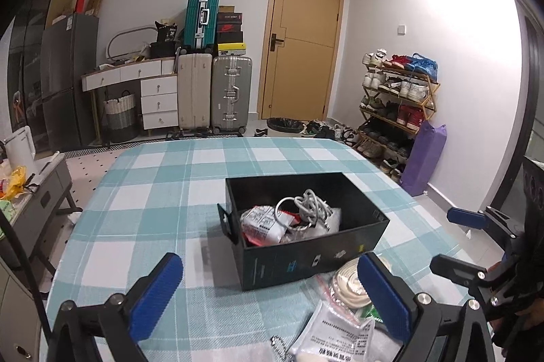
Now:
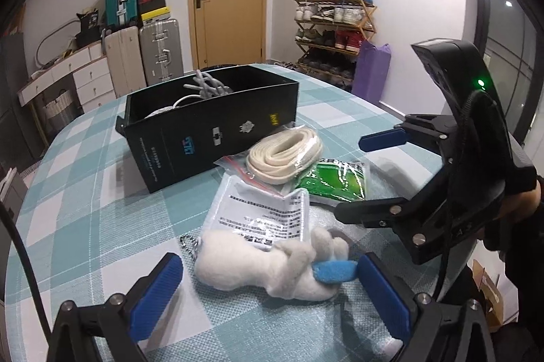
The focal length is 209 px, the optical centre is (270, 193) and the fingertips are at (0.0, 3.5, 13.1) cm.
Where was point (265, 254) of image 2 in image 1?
out of view
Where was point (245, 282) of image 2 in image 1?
out of view
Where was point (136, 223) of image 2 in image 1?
[229, 319]
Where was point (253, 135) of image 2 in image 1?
[342, 258]
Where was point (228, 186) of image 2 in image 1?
[321, 311]
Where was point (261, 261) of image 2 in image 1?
out of view
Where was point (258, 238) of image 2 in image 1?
[335, 353]
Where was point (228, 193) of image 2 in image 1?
[321, 318]
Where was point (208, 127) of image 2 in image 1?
[313, 254]
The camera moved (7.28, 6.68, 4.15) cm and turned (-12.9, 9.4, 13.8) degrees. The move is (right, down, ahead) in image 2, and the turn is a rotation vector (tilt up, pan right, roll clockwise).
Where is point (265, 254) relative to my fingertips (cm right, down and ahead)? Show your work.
In image 1: out of view, so can't triangulate
Depth by eye ≈ 11.9 cm
Right of the camera = (x − centre x) × depth / focal length = (265 − 270) × 11.9 / 209 = -0.3 cm
Down from the camera = (y − centre y) × depth / focal length = (254 − 193) × 11.9 / 209 = 3.5 cm
From the fingertips = (right, down, depth) − fingertips = (-0.3, 3.5, 11.9) − (0.0, 3.5, 13.1) = (-0.3, 0.0, -1.2) cm
Between the fingers? yes
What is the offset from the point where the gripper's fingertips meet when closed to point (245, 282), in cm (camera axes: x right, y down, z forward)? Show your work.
In image 1: out of view, so can't triangulate
Depth by eye ≈ 11.4 cm
Right of the camera ≈ -1.5 cm
Down from the camera ≈ 5.2 cm
From the fingertips = (right, down, depth) − fingertips = (-1.5, 5.2, 11.4) − (0.0, 3.5, 13.1) = (-1.5, 1.7, -1.7) cm
Between the fingers? maybe
